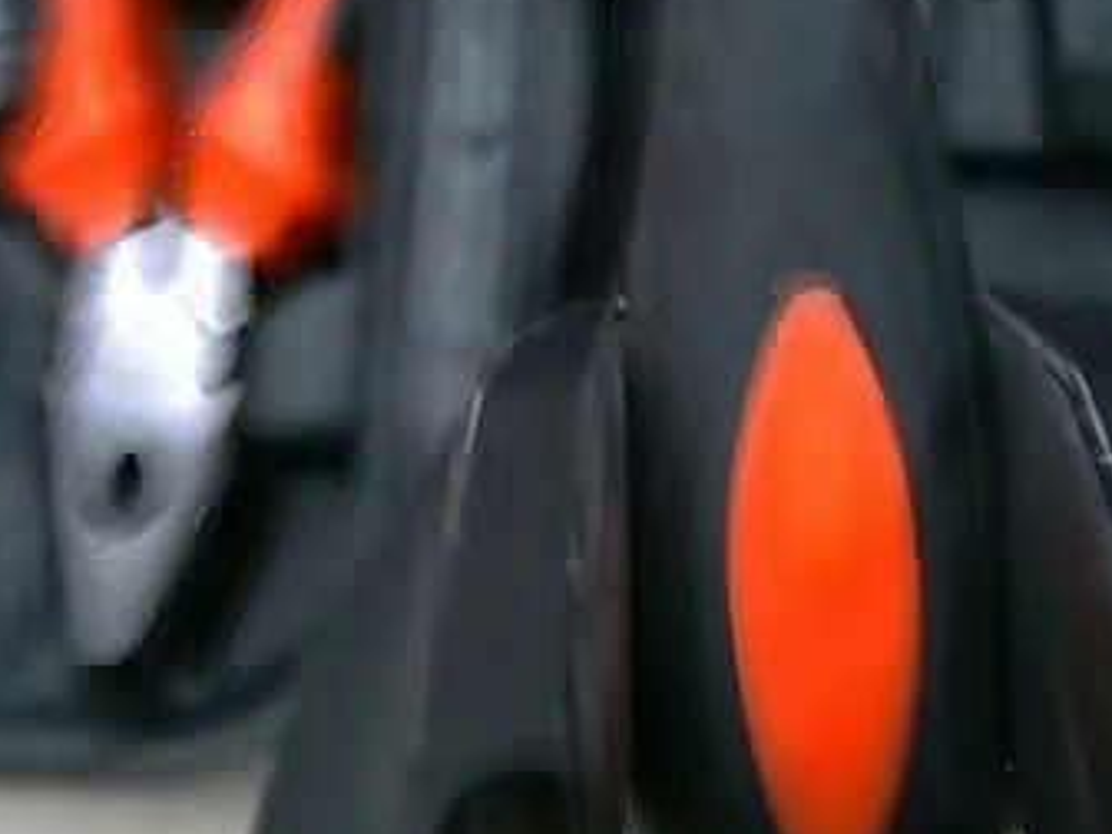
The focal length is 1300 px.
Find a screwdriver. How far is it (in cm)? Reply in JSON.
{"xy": [812, 594], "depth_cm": 7.3}
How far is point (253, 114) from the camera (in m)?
0.157
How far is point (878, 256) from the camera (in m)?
0.081
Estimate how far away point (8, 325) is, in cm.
16.1
